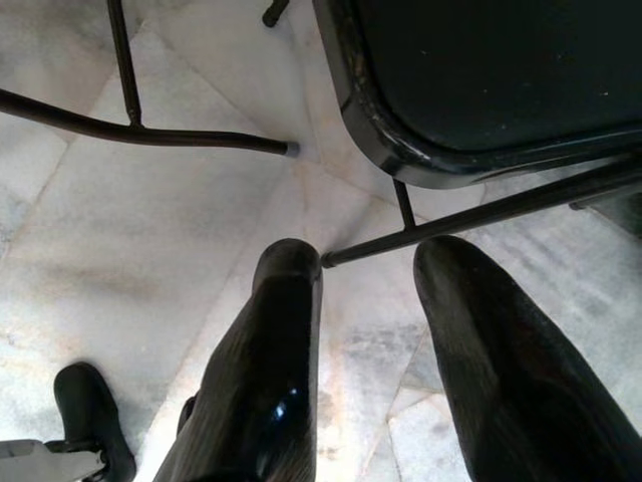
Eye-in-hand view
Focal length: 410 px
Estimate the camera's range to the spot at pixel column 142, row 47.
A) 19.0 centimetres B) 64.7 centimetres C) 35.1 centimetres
B) 64.7 centimetres
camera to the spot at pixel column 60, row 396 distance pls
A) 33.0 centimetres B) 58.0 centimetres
B) 58.0 centimetres
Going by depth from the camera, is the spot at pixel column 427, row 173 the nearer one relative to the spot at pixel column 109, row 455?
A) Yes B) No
A) Yes
